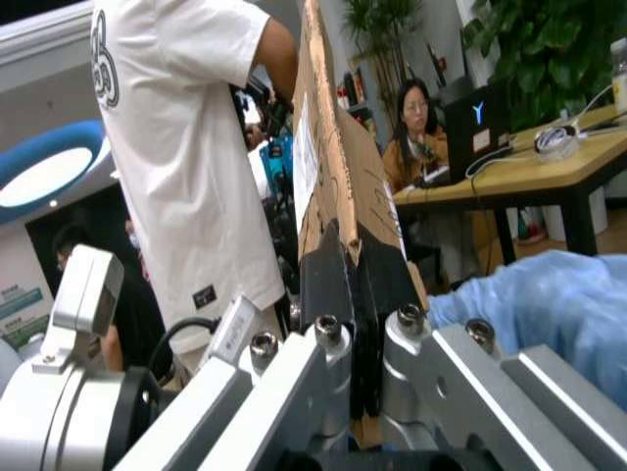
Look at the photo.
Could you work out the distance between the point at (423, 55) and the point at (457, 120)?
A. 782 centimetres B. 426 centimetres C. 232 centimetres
C
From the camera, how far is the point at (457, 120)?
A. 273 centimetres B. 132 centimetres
B
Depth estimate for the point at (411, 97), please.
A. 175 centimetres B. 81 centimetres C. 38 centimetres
A
